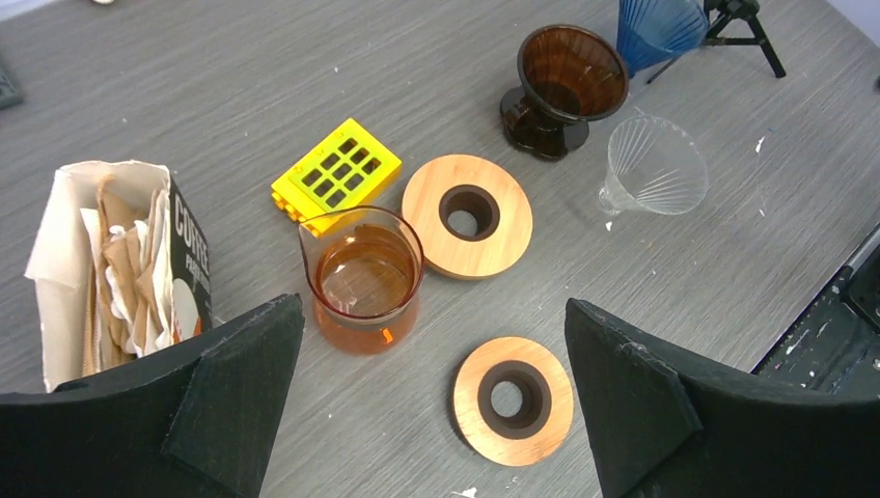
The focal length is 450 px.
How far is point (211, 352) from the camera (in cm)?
9.3
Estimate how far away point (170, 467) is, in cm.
7.6
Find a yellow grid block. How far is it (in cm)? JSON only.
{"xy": [347, 170], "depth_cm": 39.7}
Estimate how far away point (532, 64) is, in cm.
43.0
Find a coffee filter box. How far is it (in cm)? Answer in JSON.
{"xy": [117, 265], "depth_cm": 23.7}
